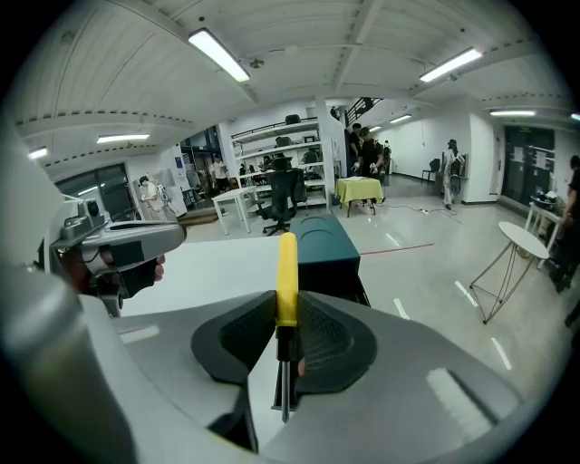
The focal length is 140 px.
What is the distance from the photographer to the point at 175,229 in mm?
118

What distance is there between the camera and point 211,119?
9.319ft

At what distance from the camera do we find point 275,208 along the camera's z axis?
1787mm

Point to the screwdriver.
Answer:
[287,273]

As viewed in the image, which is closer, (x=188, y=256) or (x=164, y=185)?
(x=188, y=256)

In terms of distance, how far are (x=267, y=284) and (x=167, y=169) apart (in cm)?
588.3

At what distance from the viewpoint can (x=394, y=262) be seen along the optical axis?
126.3 cm

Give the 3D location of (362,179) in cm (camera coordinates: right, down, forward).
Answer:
(129.0, -83.9, 218.6)

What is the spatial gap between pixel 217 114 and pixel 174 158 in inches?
110.81

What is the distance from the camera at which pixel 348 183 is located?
6.861ft

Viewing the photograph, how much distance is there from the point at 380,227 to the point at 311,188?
2.02 metres

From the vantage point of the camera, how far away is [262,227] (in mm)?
2587

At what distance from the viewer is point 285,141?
2.60m

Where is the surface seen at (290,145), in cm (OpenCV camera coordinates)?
(3.0, -168.2, 257.2)

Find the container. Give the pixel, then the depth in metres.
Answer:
(322,240), 0.317 metres

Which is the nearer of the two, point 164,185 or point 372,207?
point 372,207

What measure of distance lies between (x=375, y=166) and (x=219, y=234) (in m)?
3.31

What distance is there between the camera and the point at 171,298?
286 mm

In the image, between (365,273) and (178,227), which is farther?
(365,273)
